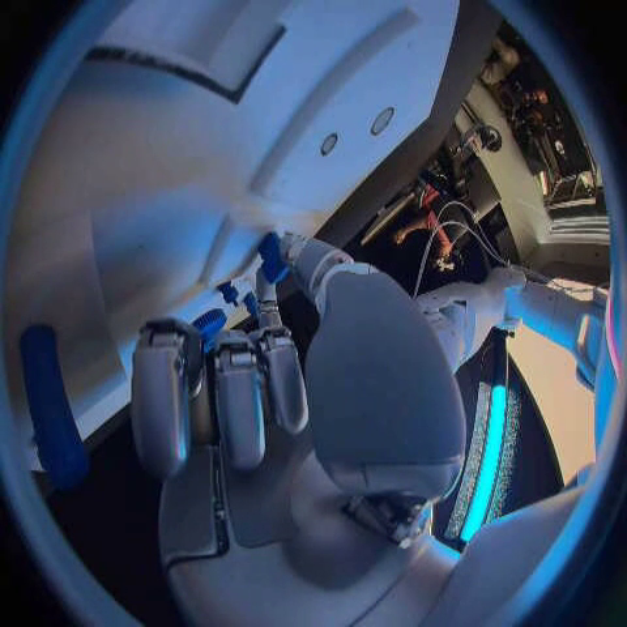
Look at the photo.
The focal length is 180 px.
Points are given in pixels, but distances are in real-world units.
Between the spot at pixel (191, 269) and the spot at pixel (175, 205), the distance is two inches.
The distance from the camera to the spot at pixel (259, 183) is three inches.
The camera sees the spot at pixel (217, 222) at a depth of three inches.
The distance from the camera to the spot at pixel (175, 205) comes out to two inches.
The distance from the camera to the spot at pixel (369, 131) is four inches.
